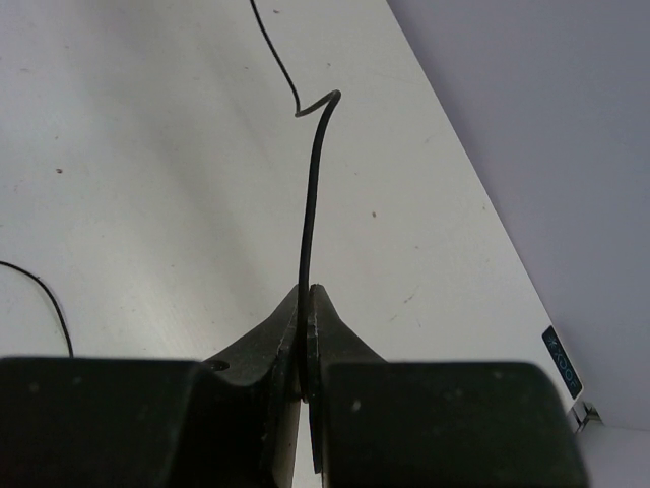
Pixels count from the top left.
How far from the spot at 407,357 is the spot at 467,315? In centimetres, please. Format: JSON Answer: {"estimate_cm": 11.7}
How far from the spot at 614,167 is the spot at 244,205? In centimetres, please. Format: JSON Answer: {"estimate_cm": 43.8}
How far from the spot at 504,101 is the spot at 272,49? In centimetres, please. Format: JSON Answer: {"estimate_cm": 31.8}
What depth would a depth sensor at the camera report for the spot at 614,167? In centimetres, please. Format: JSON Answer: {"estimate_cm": 47.0}
